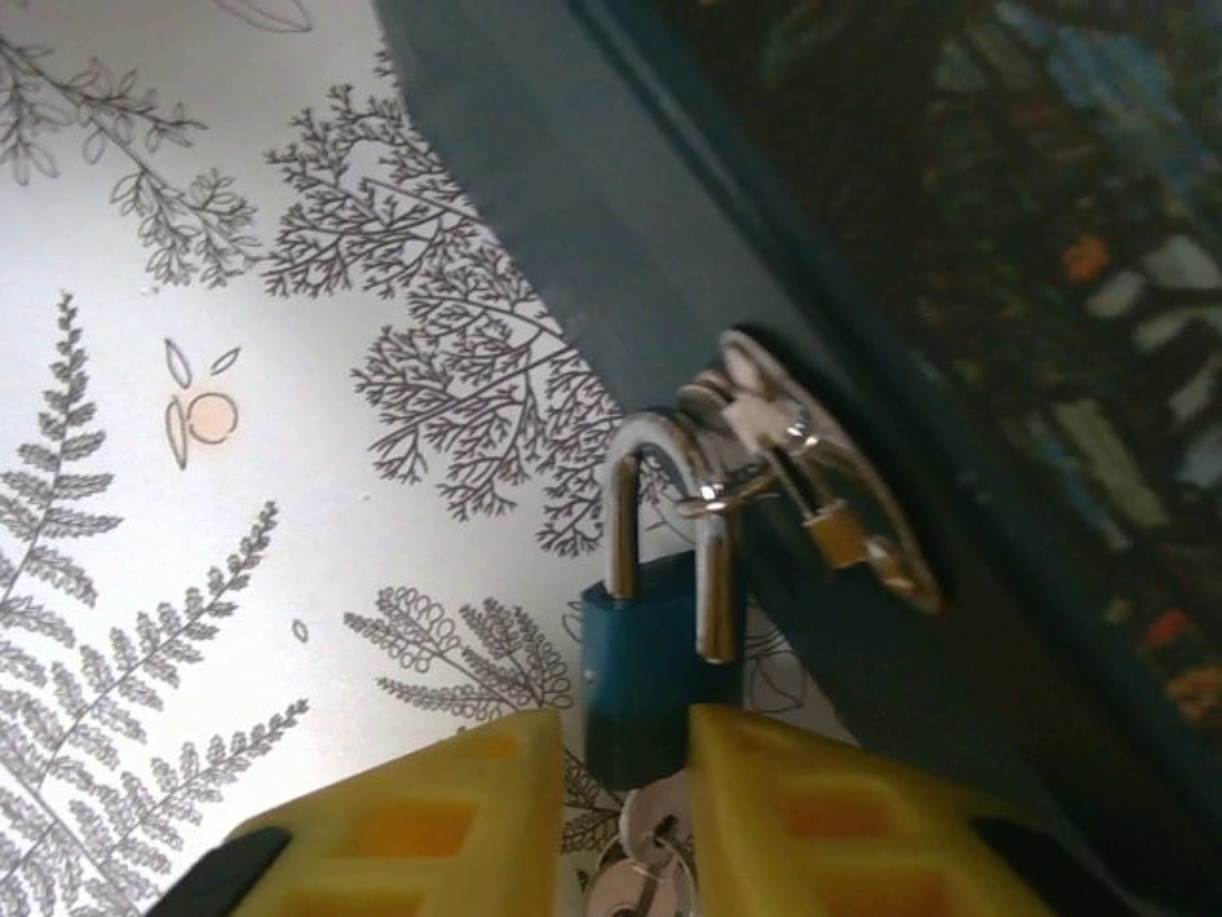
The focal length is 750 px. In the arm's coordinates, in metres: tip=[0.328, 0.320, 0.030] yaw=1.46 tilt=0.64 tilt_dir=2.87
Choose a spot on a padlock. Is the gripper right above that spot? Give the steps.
Padlock: at (646, 660)
Going straight down, the gripper lands at: (623, 740)
Error right in the picture ≈ 0.002 m
Error up in the picture ≈ 0.011 m
Picture right, in the arm's axes = (cos(yaw), sin(yaw)) = (cos(1.46), sin(1.46)) = (0.111, 0.994)
Picture up, in the arm's axes = (-sin(yaw), cos(yaw)) = (-0.994, 0.111)
Move = error right * picture right + error up * picture up = 0.002 * (0.111, 0.994) + 0.011 * (-0.994, 0.111) = (-0.011, 0.003) m
New position = tip + move = (0.328, 0.320) + (-0.011, 0.003) = (0.317, 0.323) m
Distance to move = sqrt((-0.011)^2 + 0.003^2) = 0.011 m
Lined up (within 0.02 m)? 0.011 < 0.02, so yes
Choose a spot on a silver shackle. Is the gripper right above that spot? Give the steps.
Silver shackle: at (659, 507)
Going straight down, the gripper lands at: (623, 740)
Error right in the picture ≈ 0.008 m
Error up in the picture ≈ 0.031 m
Picture right, in the arm's axes = (cos(yaw), sin(yaw)) = (cos(1.46), sin(1.46)) = (0.111, 0.994)
Picture up, in the arm's axes = (-sin(yaw), cos(yaw)) = (-0.994, 0.111)
Move = error right * picture right + error up * picture up = 0.008 * (0.111, 0.994) + 0.031 * (-0.994, 0.111) = (-0.030, 0.011) m
New position = tip + move = (0.328, 0.320) + (-0.030, 0.011) = (0.298, 0.331) m
Distance to move = sqrt((-0.030)^2 + 0.011^2) = 0.032 m
Lined up (within 0.02 m)? 0.032 >= 0.02, so no
